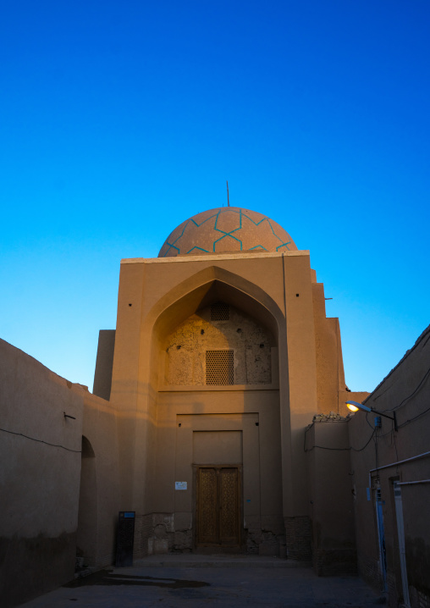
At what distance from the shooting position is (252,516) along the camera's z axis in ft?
39.6

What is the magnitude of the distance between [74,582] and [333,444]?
4.95 metres

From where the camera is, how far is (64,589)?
776 centimetres

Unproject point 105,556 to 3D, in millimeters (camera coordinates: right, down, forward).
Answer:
(-2078, 4791, 10094)

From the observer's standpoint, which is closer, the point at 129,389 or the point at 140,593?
the point at 140,593

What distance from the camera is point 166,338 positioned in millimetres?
13969

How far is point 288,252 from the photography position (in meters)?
12.9

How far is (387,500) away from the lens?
22.2 feet

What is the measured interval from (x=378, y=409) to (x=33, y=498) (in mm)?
4804

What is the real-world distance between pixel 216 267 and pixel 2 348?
7160 millimetres

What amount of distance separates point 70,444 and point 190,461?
4649 millimetres

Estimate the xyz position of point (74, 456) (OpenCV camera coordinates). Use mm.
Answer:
(-2317, 2527, 8805)

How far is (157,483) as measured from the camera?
12.5 metres

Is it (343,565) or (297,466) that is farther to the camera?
(297,466)

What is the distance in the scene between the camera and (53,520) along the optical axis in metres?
7.84

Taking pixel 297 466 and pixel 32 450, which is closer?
pixel 32 450

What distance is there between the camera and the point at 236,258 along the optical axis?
42.8 ft

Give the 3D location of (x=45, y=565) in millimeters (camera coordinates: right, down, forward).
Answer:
(-2383, 3667, 7477)

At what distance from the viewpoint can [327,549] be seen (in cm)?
923

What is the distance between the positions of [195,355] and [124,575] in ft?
18.7

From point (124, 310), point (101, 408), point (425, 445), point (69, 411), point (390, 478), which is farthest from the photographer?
point (124, 310)

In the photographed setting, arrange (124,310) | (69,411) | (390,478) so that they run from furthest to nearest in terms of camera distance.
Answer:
(124,310) > (69,411) > (390,478)

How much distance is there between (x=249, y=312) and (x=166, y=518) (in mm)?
5320
